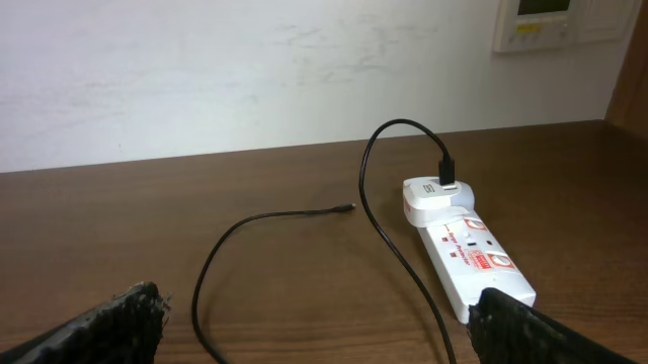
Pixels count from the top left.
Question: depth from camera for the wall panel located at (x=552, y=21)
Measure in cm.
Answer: 53.3 cm

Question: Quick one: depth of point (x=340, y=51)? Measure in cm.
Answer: 55.4 cm

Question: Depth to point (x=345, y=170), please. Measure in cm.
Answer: 53.3 cm

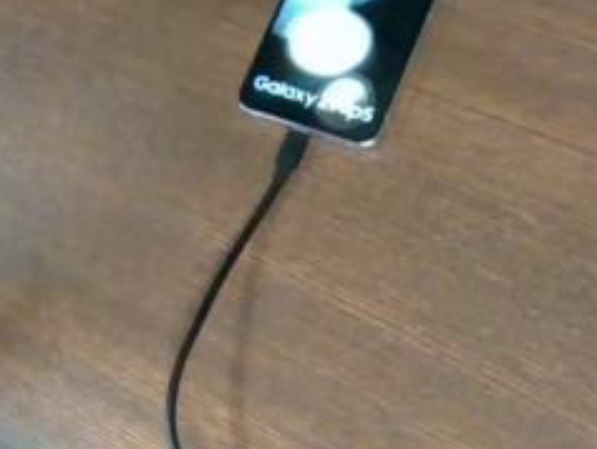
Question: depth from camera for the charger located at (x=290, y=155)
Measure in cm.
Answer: 38.5 cm

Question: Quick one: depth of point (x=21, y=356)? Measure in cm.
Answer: 38.7 cm

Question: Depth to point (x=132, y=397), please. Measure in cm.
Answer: 37.1 cm

